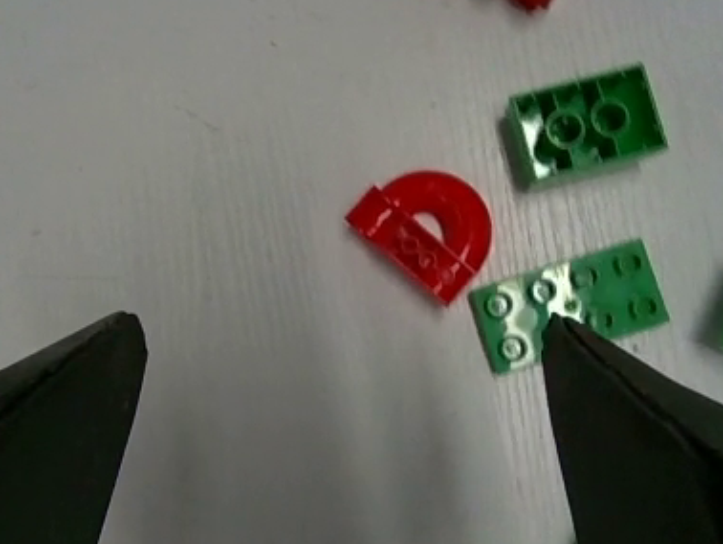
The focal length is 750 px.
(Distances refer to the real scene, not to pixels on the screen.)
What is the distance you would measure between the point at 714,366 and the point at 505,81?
129 mm

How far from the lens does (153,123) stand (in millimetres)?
289

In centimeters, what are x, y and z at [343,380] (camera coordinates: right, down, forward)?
(-0.7, 3.9, 27.6)

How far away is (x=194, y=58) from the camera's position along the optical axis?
0.290 meters

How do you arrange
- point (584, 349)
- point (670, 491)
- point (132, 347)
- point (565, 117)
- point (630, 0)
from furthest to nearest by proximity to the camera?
point (630, 0)
point (565, 117)
point (132, 347)
point (584, 349)
point (670, 491)

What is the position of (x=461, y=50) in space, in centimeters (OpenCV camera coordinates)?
(3.8, -8.4, 28.2)

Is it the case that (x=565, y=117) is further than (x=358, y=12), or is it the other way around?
(x=358, y=12)

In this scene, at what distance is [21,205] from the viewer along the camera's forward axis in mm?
290

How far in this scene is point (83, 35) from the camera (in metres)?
0.294

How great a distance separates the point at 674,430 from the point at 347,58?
0.733 ft

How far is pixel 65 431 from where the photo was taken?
4.56 inches

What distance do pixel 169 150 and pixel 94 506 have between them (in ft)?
0.601

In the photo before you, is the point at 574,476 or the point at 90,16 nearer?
the point at 574,476

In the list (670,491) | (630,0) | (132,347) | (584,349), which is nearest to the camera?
(670,491)

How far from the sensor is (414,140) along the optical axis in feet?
0.921

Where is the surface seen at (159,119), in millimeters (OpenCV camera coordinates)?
(-78, -59, 289)

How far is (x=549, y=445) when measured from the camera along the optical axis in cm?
26.9

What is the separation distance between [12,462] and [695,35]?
27.1cm

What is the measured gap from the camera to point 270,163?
28.4cm

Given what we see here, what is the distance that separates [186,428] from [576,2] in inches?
8.53

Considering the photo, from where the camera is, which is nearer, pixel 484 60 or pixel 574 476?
pixel 574 476

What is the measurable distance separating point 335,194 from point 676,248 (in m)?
0.126

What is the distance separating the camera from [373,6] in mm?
286
